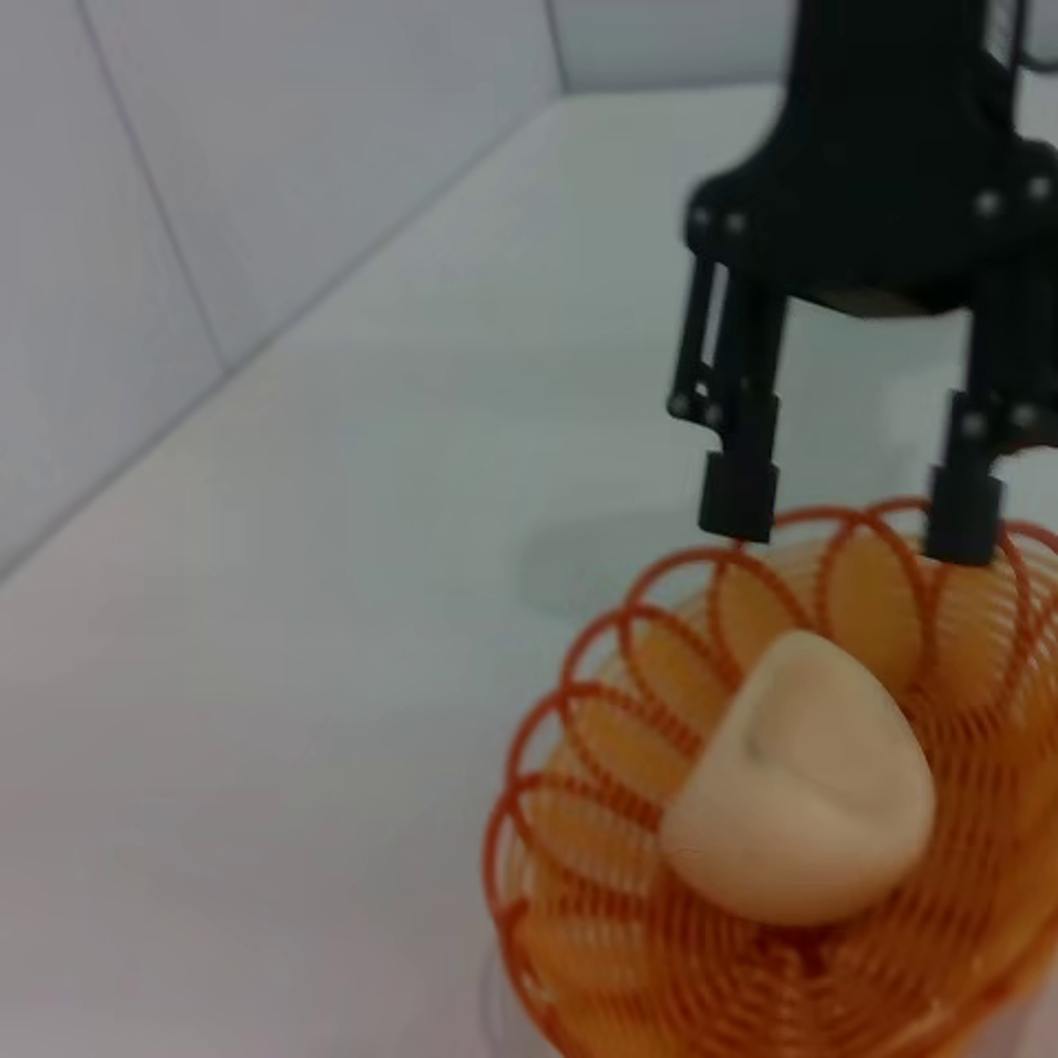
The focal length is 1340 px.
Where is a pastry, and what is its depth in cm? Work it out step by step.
Position in the image: (799, 776)
Edges: (738, 916), (883, 687)
Size in pixels = √((883 - 738)² + (916 - 687)²) = 271 px
Physical size ≈ 5.9 cm
Depth = focal length × physical size / size in pixels = 1340 × 5.9 / 271 = 29.2 cm
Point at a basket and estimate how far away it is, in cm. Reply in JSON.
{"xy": [1019, 776], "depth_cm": 31.7}
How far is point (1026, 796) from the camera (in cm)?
31.0
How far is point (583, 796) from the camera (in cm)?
30.6
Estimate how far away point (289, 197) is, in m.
0.61
